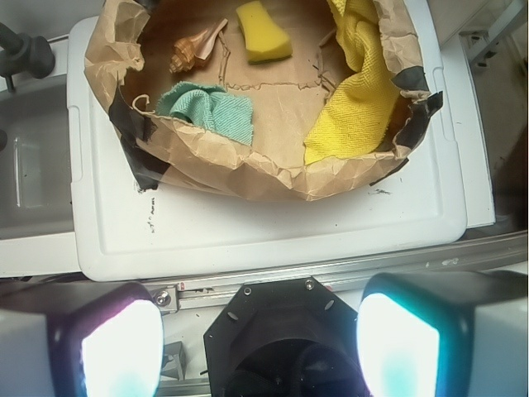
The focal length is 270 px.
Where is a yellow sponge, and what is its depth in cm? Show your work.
Pixel: (263, 34)
Endpoints: (244, 36), (280, 27)
Size in the image = √((280 - 244)² + (36 - 27)²) = 37 px
True size ≈ 3.7 cm
Depth = focal length · true size / size in the image = 270 · 3.7 / 37 = 27.0 cm
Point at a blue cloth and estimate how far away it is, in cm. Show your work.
Pixel: (211, 107)
Endpoints: (166, 92), (251, 122)
Size in the image = √((251 - 166)² + (122 - 92)²) = 90 px
True size ≈ 8.2 cm
Depth = focal length · true size / size in the image = 270 · 8.2 / 90 = 24.6 cm
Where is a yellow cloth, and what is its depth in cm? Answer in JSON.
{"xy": [359, 82], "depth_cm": 22.5}
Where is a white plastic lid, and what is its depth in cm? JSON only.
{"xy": [248, 232], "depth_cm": 27.7}
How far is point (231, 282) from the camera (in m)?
0.275
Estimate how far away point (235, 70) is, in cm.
28.9
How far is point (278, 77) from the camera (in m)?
0.287
